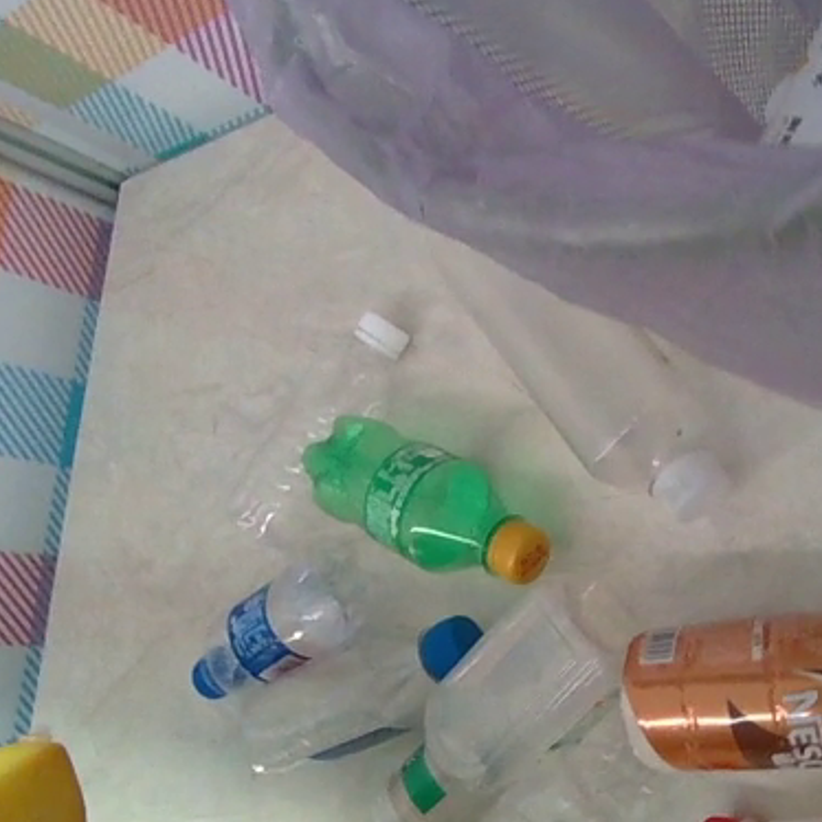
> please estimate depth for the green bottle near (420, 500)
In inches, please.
17.1 inches
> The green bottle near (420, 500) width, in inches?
2.2 inches
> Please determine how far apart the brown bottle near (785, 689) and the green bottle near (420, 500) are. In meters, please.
0.200 meters
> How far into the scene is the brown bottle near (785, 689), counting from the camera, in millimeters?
308 millimeters
